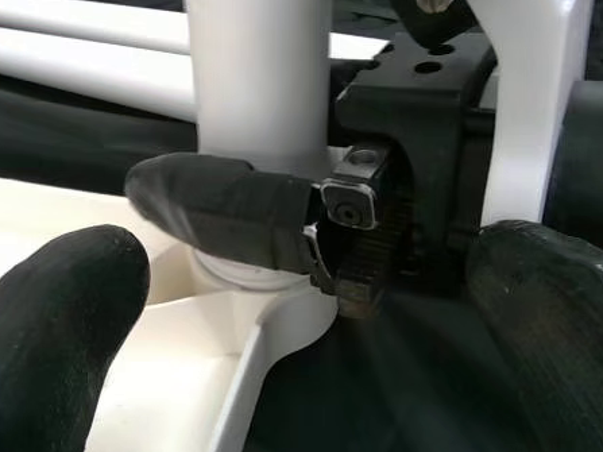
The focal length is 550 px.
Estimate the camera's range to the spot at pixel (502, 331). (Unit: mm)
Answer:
approximately 90mm
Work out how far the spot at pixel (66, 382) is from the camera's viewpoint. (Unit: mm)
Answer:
approximately 65mm
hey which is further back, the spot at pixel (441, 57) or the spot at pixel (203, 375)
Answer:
the spot at pixel (203, 375)
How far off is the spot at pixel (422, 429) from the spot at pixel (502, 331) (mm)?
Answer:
approximately 90mm
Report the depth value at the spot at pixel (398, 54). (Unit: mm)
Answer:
approximately 124mm
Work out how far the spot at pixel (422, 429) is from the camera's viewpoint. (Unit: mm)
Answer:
approximately 169mm
